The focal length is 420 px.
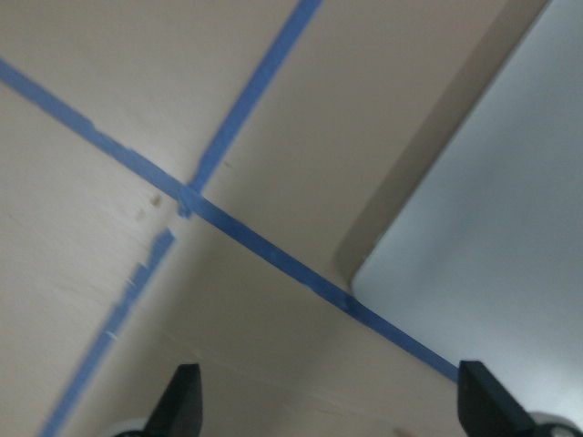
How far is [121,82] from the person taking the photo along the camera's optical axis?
22.8 cm

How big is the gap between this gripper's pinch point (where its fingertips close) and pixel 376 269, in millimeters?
88

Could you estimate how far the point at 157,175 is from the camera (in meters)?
0.234

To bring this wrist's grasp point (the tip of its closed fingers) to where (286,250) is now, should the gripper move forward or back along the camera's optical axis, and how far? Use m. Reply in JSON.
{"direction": "forward", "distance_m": 0.079}

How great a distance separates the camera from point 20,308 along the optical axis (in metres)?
0.245

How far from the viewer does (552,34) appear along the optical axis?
0.717 ft

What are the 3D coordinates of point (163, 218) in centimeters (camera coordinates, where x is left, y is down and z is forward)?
(7.3, -0.1, 23.7)

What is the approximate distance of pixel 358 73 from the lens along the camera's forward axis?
0.743ft

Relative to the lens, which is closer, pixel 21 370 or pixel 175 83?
pixel 175 83

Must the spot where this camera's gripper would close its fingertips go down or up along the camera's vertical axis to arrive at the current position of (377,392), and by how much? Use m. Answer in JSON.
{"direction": "down", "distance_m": 0.045}

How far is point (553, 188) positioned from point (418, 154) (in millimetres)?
75

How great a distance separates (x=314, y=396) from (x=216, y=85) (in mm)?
187

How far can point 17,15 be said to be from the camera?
0.731ft

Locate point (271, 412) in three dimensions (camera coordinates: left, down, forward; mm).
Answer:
(13, 116, 253)

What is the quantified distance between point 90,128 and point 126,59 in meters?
0.042

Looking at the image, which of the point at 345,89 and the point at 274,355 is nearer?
the point at 345,89

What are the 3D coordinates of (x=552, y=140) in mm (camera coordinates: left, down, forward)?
(-138, -43, 226)

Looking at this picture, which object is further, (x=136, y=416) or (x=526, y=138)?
(x=136, y=416)

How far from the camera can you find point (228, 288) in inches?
9.56

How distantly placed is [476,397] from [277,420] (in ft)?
0.509

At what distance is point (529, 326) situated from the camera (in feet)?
0.788

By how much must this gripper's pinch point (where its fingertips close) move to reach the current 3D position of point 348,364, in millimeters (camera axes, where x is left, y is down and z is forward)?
(-20, 28, 88)

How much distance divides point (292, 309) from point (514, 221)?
132mm

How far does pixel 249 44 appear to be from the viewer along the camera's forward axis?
0.225 m

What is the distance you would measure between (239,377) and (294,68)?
0.587ft
